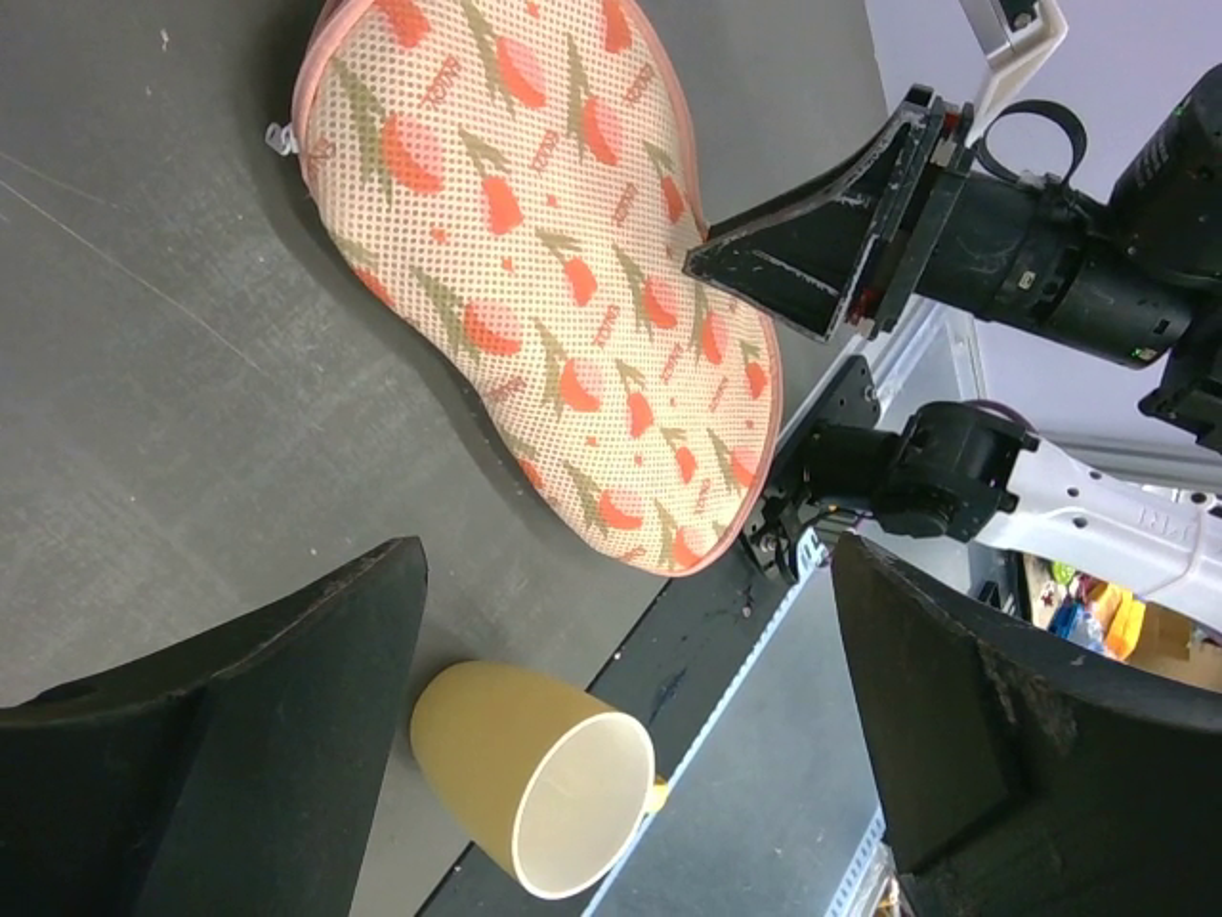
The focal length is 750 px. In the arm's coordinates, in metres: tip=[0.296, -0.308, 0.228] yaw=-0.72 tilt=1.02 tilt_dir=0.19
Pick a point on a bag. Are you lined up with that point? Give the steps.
Bag: at (493, 148)
Spot straight below the gripper: (260, 461)
Error right in the image ≈ 0.080 m
Error up in the image ≈ 0.124 m
Image right, in the arm's axes = (cos(yaw), sin(yaw)) = (cos(-0.72), sin(-0.72)) = (0.752, -0.659)
Image up, in the arm's axes = (-sin(yaw), cos(yaw)) = (0.659, 0.752)
Move = error right × image right + error up × image up = 0.080 × (0.752, -0.659) + 0.124 × (0.659, 0.752) = (0.142, 0.041) m
Target = tip + move = (0.296, -0.308) + (0.142, 0.041) = (0.438, -0.267) m
Length of the move = √(0.142² + 0.041²) = 0.148 m
Lined up (within 0.02 m)? 0.148 ≥ 0.02, so no
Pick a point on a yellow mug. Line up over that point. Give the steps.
Yellow mug: at (531, 753)
Spot straight below the gripper: (260, 461)
Error right in the image ≈ 0.067 m
Error up in the image ≈ -0.118 m
Image right, in the arm's axes = (cos(yaw), sin(yaw)) = (cos(-0.72), sin(-0.72)) = (0.752, -0.659)
Image up, in the arm's axes = (-sin(yaw), cos(yaw)) = (0.659, 0.752)
Move = error right × image right + error up × image up = 0.067 × (0.752, -0.659) + (-0.118) × (0.659, 0.752) = (-0.027, -0.133) m
Target = tip + move = (0.296, -0.308) + (-0.027, -0.133) = (0.269, -0.441) m
Length of the move = √((-0.027)² + (-0.133)²) = 0.136 m
Lined up before the move (within 0.02 m)? 0.136 ≥ 0.02, so no
